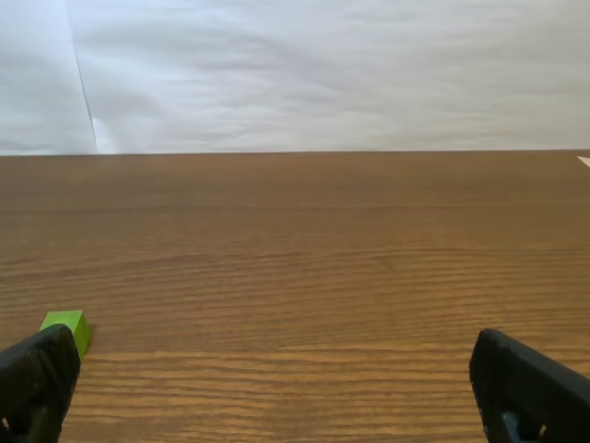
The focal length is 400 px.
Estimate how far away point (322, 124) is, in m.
0.61
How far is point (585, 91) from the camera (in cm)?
59.4
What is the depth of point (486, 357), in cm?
8.7
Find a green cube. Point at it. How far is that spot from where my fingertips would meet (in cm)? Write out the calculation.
Where the fingertips would meet: at (276, 345), depth ≈ 9.8 cm
Green cube: at (68, 315), depth ≈ 30.4 cm
Forward = object depth − fingertip depth = 30.4 − 9.8 = 20.6 cm
Right of the fingertips ≈ -15.7 cm
Down from the fingertips ≈ 3.9 cm
Distance = √(forward² + right² + down²) = √(20.6² + (-15.7)² + 3.9²) = 26.2 cm
